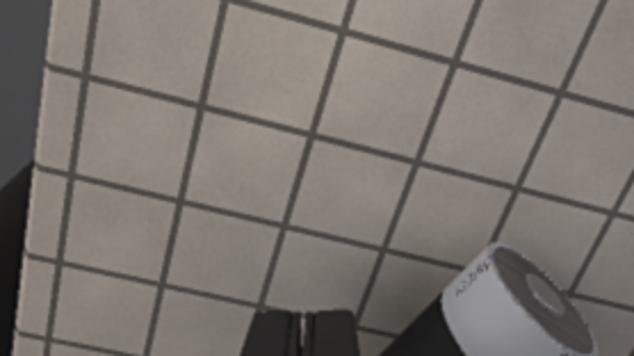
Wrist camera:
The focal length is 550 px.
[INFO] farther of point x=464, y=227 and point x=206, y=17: Point x=464, y=227
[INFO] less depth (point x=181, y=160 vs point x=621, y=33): Point x=621, y=33
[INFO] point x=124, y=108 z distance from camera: 132 mm
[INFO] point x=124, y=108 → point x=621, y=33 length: 117 mm
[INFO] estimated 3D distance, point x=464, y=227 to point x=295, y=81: 59 mm
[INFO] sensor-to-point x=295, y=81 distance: 126 mm
